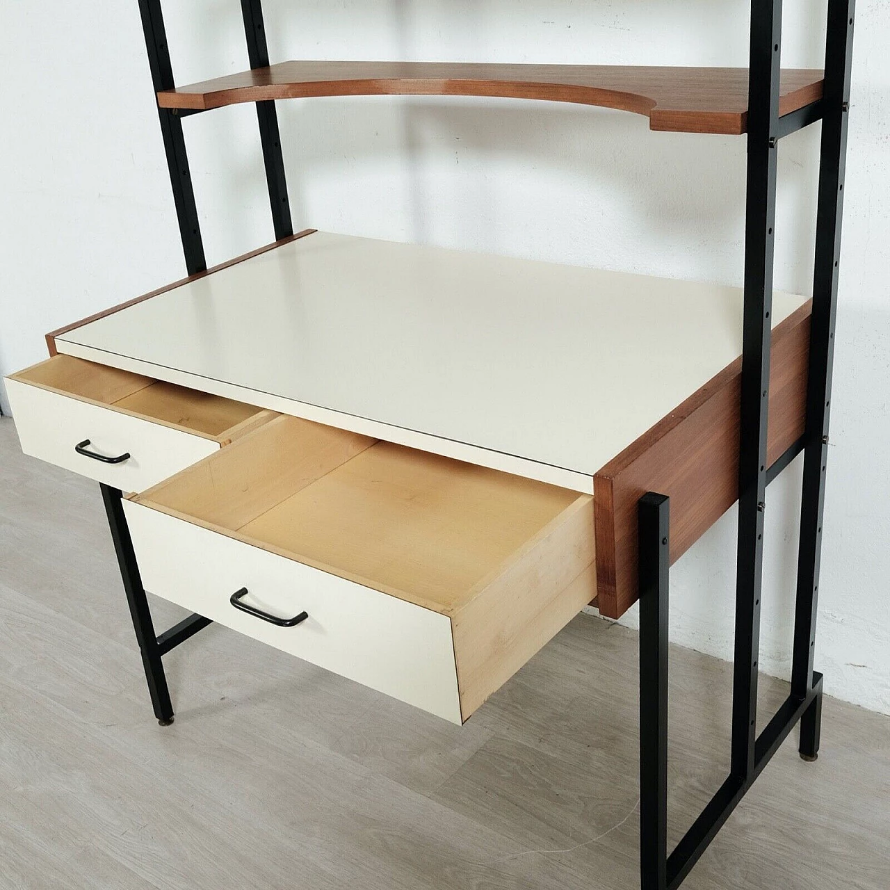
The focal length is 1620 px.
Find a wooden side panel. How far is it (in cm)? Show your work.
Pixel: (692, 462)
Edges: (599, 606), (810, 304)
Size in the image = √((810 − 599)² + (606 − 304)²) = 368 px
Real size ≈ 50.5 cm
Distance from the camera = focal length × real size ÷ size in the image = 1620 × 50.5 ÷ 368 = 222.3 cm
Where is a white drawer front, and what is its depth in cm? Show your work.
Pixel: (295, 589)
Edges: (132, 533), (455, 677)
Size in the image = √((455 − 132)² + (677 − 533)²) = 354 px
Real size ≈ 45.3 cm
Distance from the camera = focal length × real size ÷ size in the image = 1620 × 45.3 ÷ 354 = 207.3 cm
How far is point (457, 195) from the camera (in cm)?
303.5
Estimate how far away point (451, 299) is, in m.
2.71
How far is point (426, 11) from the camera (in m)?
2.87
